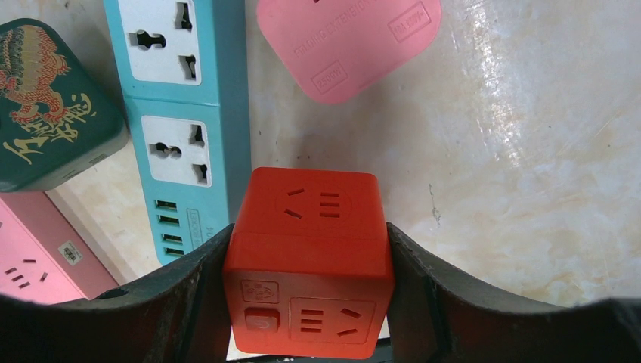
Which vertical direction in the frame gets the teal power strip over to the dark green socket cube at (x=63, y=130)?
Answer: Down.
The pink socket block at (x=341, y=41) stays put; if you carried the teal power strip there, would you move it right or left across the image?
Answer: Right.
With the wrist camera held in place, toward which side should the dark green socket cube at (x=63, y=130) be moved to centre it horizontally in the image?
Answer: Right.
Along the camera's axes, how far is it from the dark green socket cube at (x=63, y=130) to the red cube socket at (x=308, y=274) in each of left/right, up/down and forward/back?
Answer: Right 104 mm, then down 52 mm, then back 27 mm.
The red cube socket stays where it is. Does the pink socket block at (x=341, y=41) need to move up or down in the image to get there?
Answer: Down.
